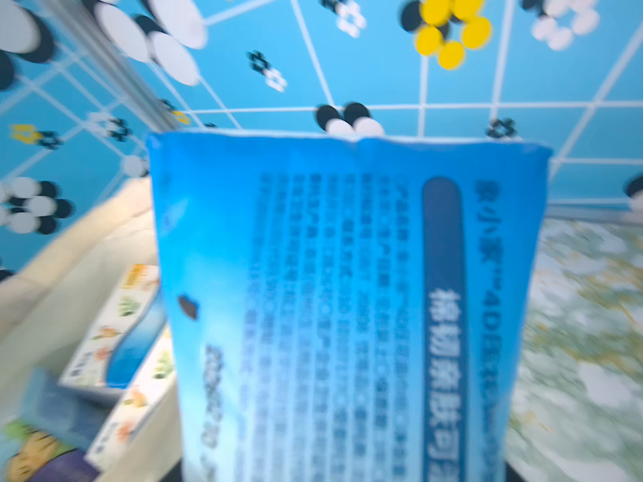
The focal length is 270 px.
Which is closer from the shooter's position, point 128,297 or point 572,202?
point 128,297

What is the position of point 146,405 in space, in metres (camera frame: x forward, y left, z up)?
(0.240, 0.151, -0.132)

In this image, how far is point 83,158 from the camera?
56.8cm

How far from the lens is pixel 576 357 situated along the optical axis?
32.1 centimetres

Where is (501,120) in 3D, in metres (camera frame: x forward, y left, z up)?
(0.381, -0.264, 0.165)

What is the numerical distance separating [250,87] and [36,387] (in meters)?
0.479

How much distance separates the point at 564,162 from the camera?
394 mm

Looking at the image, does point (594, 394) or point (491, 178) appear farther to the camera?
point (594, 394)

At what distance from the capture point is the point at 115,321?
30.4 centimetres

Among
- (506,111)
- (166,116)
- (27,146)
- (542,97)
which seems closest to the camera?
(542,97)

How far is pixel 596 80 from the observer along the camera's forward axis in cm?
30.4

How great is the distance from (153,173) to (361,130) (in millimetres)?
472

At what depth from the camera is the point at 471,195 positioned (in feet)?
0.181

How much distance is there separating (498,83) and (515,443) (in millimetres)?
414

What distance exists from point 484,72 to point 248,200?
0.417 meters

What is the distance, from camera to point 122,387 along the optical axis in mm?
256

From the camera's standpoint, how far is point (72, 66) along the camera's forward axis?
53.0 cm
